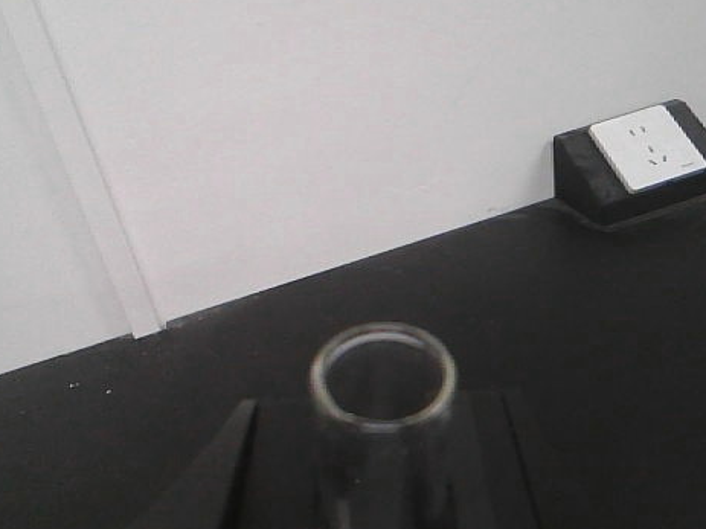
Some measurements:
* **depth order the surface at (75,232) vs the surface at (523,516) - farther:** The surface at (75,232)
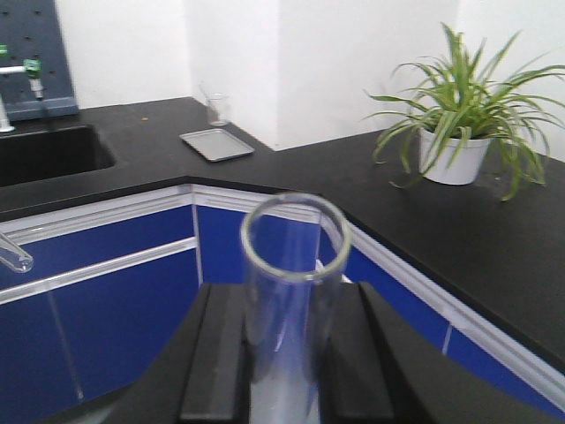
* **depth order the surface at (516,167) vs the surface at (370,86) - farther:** The surface at (370,86)
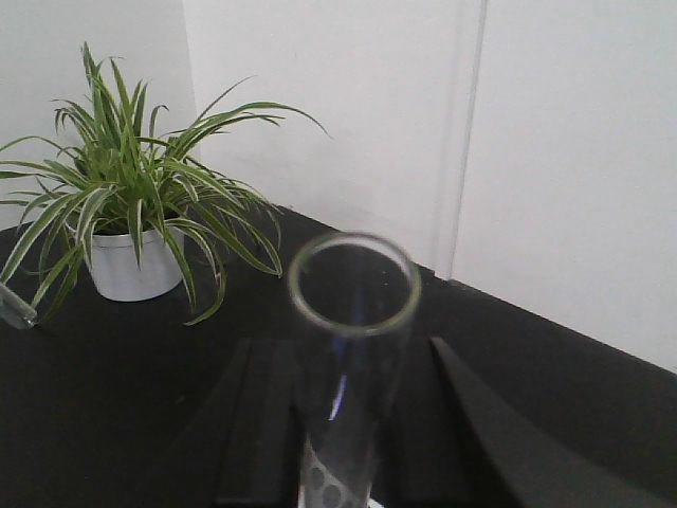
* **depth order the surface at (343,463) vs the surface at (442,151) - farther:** The surface at (442,151)
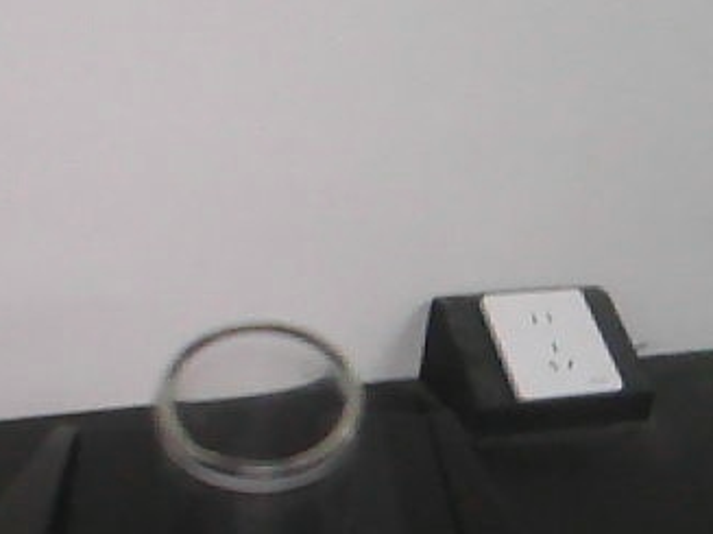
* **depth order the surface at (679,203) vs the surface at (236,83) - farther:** The surface at (679,203)
